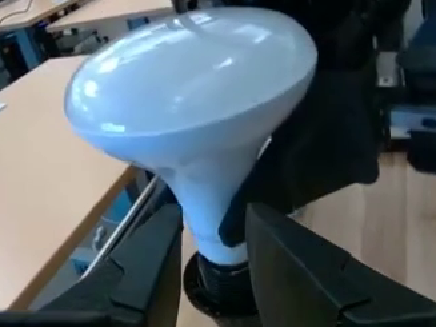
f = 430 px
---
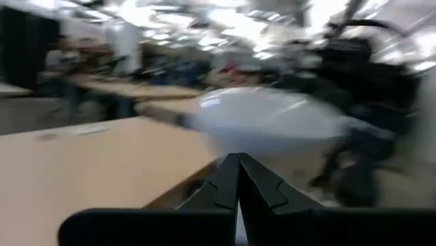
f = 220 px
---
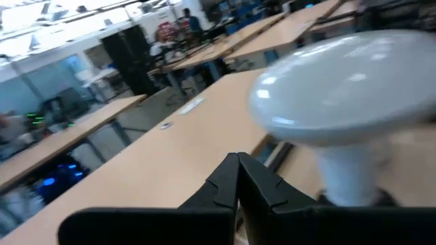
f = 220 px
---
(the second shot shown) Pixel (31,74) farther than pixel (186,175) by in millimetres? 2197 mm
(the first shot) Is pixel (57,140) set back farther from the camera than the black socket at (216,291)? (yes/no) yes
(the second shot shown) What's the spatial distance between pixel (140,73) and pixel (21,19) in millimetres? 1617 mm
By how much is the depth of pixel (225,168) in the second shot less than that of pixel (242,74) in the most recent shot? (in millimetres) 1292 mm
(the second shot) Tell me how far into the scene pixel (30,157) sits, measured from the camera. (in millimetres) 701 mm
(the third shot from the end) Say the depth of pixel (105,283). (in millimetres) 64 mm
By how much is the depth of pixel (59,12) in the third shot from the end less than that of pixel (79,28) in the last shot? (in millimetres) 1932 mm
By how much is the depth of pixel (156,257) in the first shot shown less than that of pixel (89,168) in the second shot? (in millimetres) 623 mm
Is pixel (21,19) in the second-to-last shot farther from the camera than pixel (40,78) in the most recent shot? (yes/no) no
